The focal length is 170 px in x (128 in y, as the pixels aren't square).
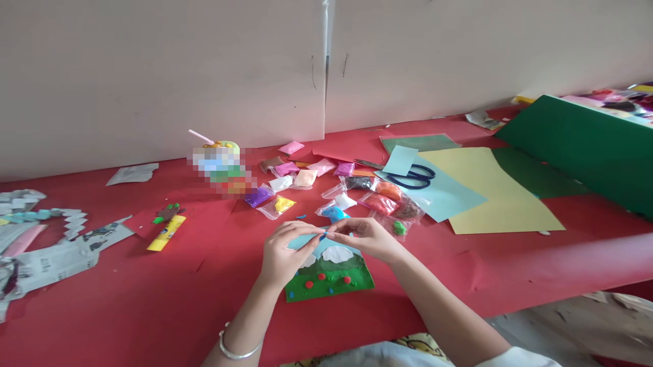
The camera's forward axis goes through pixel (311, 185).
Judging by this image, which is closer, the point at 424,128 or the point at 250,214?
the point at 250,214

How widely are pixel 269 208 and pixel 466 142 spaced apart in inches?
24.18

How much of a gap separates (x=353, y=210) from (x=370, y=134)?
14.23 inches

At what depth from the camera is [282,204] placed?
1.264 feet

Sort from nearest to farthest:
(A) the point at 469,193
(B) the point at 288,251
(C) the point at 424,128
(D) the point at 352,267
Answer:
(B) the point at 288,251 < (D) the point at 352,267 < (A) the point at 469,193 < (C) the point at 424,128

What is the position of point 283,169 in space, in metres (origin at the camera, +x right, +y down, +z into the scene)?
(-0.075, -0.059, 0.448)

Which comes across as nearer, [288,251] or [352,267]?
[288,251]

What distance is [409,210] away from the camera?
0.346 metres

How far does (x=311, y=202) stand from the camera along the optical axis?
39.2 centimetres

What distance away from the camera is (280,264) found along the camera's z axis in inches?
8.91

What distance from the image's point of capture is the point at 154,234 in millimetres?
377

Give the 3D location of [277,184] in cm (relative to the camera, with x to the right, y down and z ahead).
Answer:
(-8.6, -0.5, 42.8)

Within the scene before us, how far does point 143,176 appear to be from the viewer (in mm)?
491

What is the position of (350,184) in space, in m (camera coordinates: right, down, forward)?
(0.096, -0.003, 0.398)

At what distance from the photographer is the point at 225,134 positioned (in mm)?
468

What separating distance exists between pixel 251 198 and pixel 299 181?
0.431 feet

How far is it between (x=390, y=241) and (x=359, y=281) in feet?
0.417

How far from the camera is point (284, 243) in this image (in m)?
0.229

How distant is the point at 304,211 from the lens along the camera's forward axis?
1.249 ft

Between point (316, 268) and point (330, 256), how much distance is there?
0.037 metres

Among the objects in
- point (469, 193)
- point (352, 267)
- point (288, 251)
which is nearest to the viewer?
point (288, 251)

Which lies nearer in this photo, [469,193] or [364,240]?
[364,240]

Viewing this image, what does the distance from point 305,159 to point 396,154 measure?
0.853 feet
